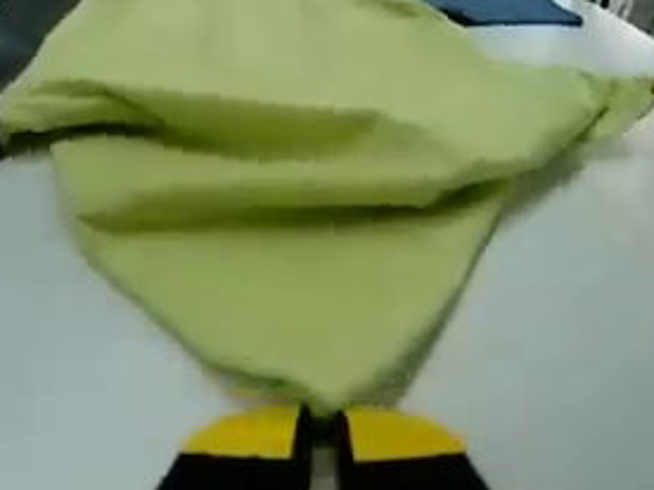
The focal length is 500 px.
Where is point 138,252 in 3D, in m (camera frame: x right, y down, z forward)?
(-0.060, 0.003, 0.152)

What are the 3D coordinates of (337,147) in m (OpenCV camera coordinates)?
(0.004, -0.038, 0.193)

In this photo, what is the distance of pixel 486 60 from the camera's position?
316mm

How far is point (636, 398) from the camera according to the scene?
157 millimetres

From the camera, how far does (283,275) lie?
15.9 cm

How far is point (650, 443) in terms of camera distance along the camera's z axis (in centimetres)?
14.5

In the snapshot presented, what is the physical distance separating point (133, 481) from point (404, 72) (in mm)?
252

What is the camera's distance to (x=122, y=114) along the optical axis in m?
0.184

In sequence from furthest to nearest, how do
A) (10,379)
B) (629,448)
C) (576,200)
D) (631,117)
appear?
(631,117), (576,200), (629,448), (10,379)

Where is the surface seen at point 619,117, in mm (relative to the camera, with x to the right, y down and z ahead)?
(192, -79, 279)

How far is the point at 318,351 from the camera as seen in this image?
0.463 ft

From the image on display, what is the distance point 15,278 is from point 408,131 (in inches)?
6.05

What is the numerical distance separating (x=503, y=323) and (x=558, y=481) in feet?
0.202

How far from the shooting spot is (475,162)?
0.191m

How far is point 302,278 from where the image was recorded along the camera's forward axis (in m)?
0.160

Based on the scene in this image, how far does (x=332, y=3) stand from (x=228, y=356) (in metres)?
0.289

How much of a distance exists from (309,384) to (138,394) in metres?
0.047

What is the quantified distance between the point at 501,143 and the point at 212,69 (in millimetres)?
142

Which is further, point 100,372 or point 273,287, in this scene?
point 273,287

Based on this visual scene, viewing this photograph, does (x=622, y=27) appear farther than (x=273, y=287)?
Yes

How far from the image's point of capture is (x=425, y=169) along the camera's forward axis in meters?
0.186

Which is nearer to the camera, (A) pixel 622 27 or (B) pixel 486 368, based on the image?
(B) pixel 486 368

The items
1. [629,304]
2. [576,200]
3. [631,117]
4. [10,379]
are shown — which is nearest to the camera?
[10,379]
